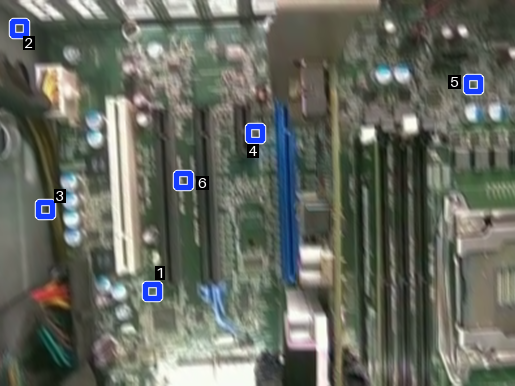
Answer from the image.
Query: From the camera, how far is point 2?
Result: 25 cm.
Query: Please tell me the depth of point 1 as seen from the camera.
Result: 27 cm.
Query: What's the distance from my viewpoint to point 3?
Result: 26 cm.
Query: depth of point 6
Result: 27 cm.
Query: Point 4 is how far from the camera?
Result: 26 cm.
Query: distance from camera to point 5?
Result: 26 cm.
